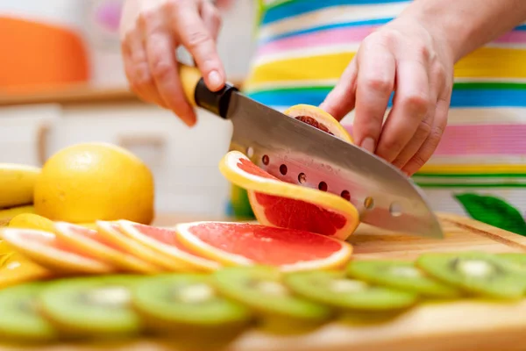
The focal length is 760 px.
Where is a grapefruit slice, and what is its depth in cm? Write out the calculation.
Location: (263, 246)
Edge pixels: (177, 233), (349, 256)
Apparent size = sqrt((349 - 177)**2 + (256 - 233)**2) = 174 px
Physical size ~ 9.4 cm
Depth = focal length * physical size / apparent size = 760 * 9.4 / 174 = 41.1 cm
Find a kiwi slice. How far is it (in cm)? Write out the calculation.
Location: (348, 291)
Edge pixels: (285, 281), (413, 304)
Apparent size = sqrt((413 - 285)**2 + (304 - 281)**2) = 130 px
Physical size ~ 5.9 cm
Depth = focal length * physical size / apparent size = 760 * 5.9 / 130 = 34.5 cm
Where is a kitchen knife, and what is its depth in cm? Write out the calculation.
Location: (316, 158)
Edge pixels: (181, 82), (442, 232)
Apparent size = sqrt((442 - 181)**2 + (232 - 82)**2) = 301 px
Physical size ~ 18.0 cm
Depth = focal length * physical size / apparent size = 760 * 18.0 / 301 = 45.4 cm
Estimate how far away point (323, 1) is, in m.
0.608
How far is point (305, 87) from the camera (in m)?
0.607
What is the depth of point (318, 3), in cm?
61.2
